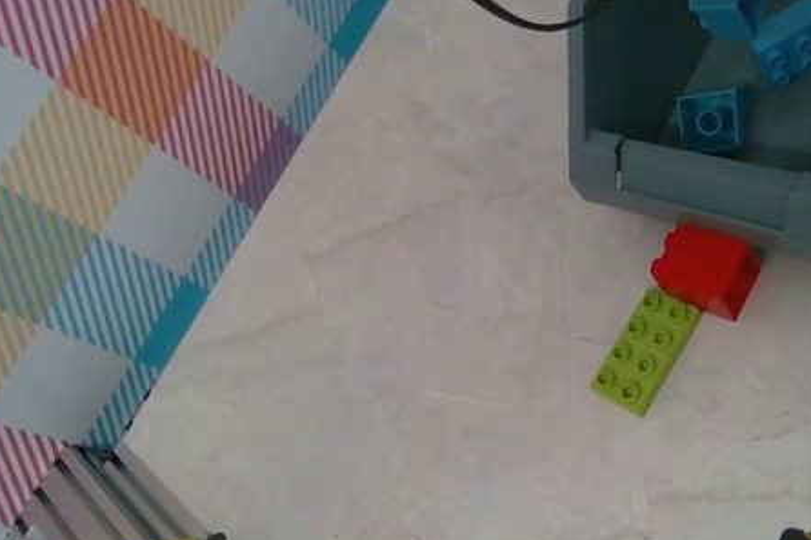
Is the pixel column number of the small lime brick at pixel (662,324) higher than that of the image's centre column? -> yes
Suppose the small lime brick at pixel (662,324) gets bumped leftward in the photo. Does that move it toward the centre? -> yes
